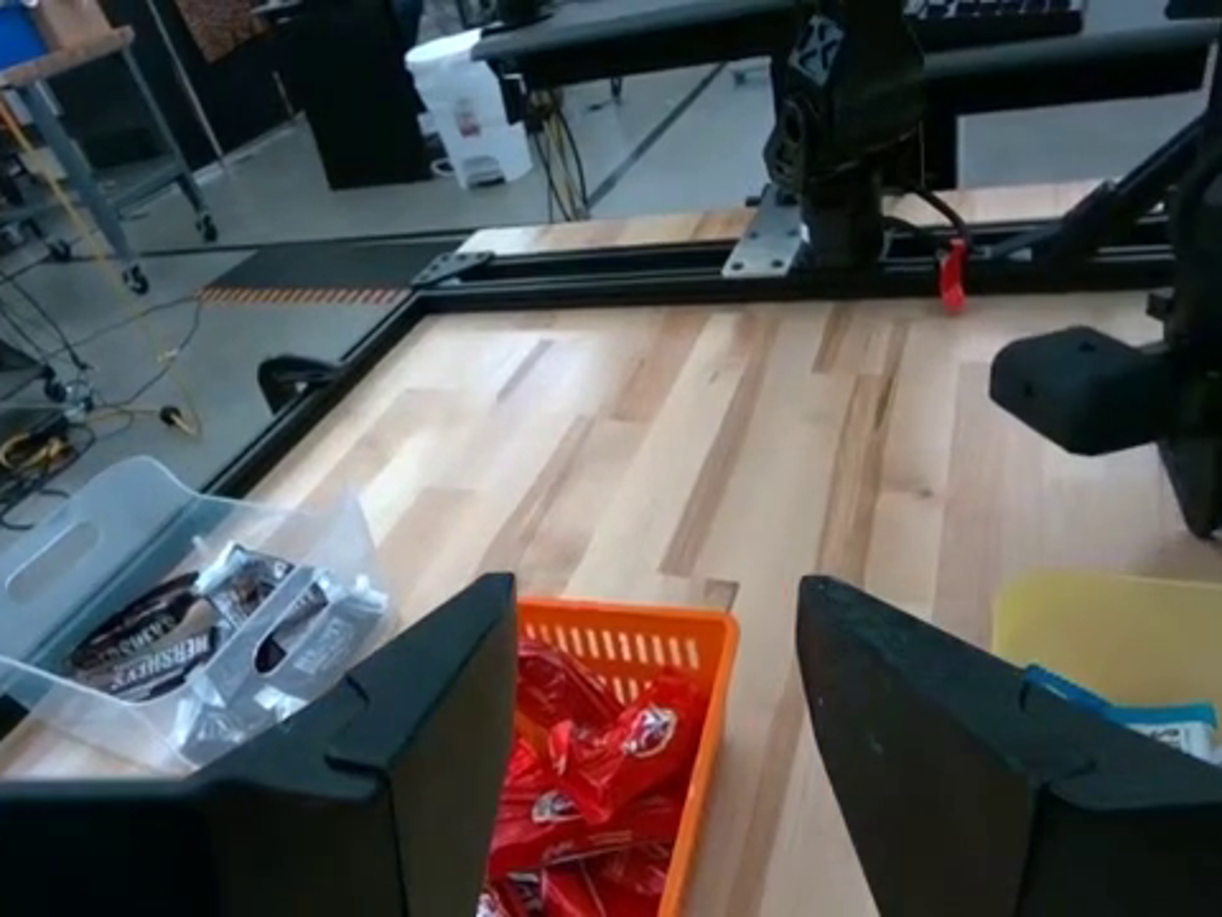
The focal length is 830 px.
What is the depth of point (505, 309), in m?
0.715
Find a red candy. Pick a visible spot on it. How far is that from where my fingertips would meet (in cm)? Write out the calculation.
Where the fingertips would meet: pixel (661, 610), depth ~ 11.0 cm
Red candy: pixel (614, 762), depth ~ 27.9 cm
Ahead = object depth - fingertip depth = 27.9 - 11.0 = 16.9 cm
Right of the fingertips ~ 0.0 cm
Down from the fingertips ~ 8.1 cm
Straight-line distance = sqrt(ahead**2 + right**2 + down**2) = sqrt(16.9**2 + 0.0**2 + 8.1**2) = 18.7 cm
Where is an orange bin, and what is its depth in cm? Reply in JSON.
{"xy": [625, 638], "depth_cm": 33.1}
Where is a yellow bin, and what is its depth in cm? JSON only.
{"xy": [1164, 640], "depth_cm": 27.6}
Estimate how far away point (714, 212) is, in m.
0.754
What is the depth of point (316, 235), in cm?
413.0
